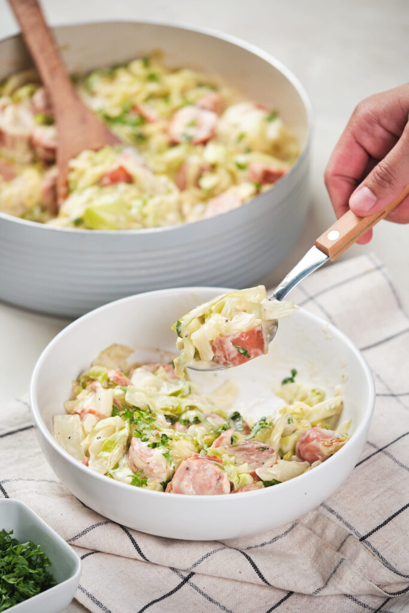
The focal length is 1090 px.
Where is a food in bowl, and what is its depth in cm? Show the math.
Pixel: (190, 430)
Edge pixels: (55, 415), (342, 445)
Size in the image = sqrt((342 - 55)^2 + (445 - 415)^2) = 289 px
True size: about 15.3 cm
Depth = focal length * true size / size in the image = 1090 * 15.3 / 289 = 57.7 cm
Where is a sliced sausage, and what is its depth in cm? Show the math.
Pixel: (200, 478)
Edge pixels: (172, 479), (227, 476)
Size in the image = sqrt((227 - 172)^2 + (479 - 476)^2) = 55 px
True size: about 2.7 cm
Depth = focal length * true size / size in the image = 1090 * 2.7 / 55 = 53.5 cm
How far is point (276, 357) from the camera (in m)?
0.650
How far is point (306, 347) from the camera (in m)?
0.634
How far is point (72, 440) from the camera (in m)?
0.573
